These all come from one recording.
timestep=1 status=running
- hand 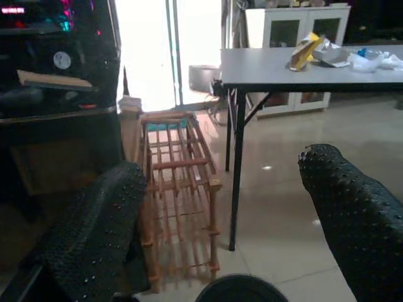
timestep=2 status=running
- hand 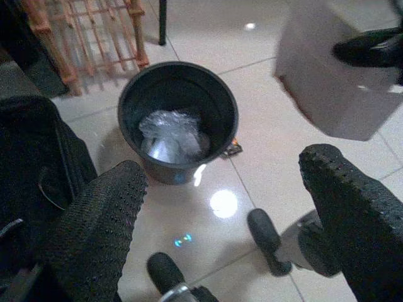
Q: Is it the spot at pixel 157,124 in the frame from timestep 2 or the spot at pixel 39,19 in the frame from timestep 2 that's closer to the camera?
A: The spot at pixel 39,19 in the frame from timestep 2.
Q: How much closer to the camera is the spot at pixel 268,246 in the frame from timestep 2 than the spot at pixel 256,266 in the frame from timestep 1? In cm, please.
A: 31.7 cm.
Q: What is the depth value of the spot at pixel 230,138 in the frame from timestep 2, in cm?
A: 51.9 cm.
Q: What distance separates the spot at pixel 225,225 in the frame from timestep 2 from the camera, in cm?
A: 70.1 cm.
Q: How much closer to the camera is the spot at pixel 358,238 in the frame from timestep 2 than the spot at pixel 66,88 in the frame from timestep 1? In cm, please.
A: 50.8 cm.
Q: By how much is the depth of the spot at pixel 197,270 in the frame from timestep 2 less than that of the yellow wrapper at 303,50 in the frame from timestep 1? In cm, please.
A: 13.1 cm.
